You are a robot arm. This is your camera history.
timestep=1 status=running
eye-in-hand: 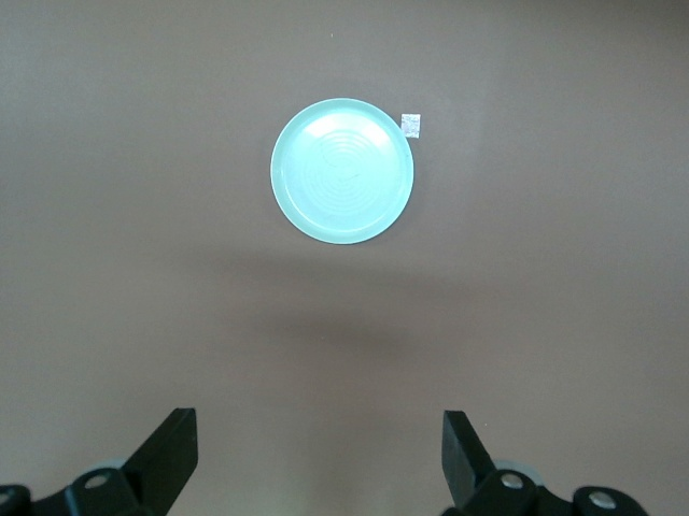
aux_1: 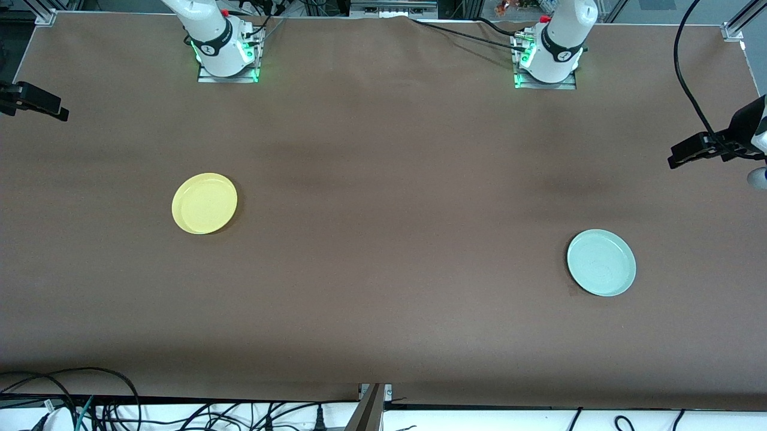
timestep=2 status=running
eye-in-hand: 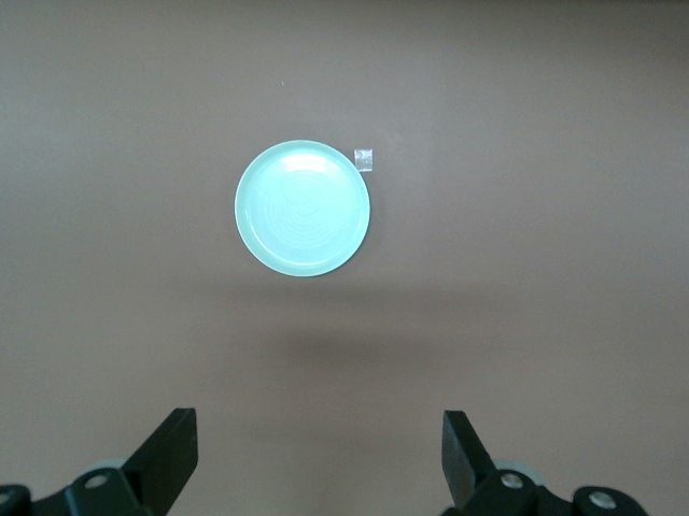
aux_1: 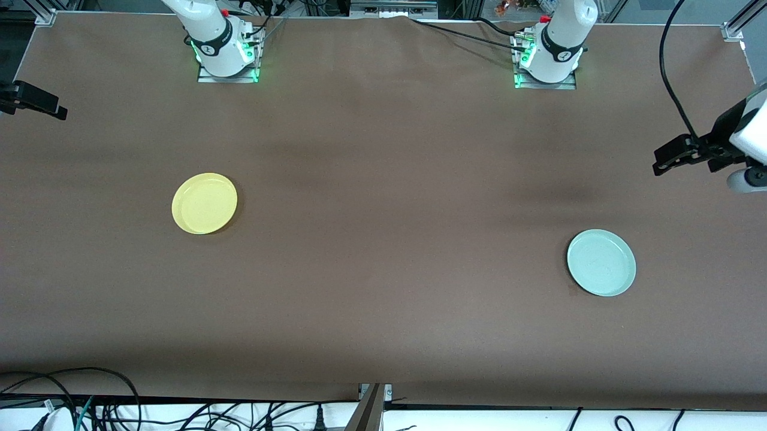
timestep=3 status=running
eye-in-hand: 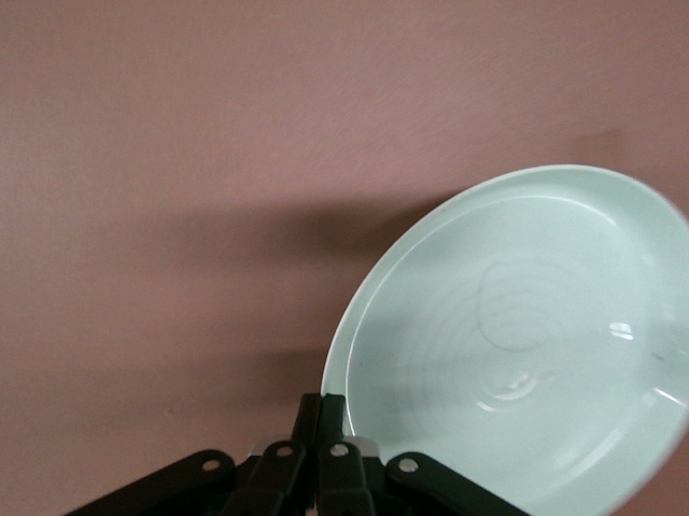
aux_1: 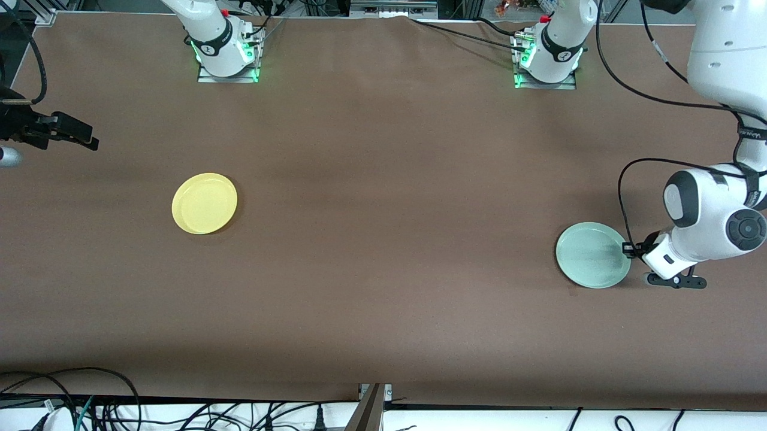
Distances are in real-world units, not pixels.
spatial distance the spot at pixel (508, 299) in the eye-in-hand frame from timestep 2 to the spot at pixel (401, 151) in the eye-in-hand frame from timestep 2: 258 millimeters
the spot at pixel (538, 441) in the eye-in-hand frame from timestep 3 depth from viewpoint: 200 millimeters
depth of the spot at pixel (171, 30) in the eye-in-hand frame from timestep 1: 529 millimeters
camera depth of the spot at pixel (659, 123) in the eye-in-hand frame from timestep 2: 551 millimeters
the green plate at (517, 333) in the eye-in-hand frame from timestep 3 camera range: 189 millimeters
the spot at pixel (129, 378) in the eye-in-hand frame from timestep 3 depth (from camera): 228 millimeters
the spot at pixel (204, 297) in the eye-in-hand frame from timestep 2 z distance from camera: 609 millimeters
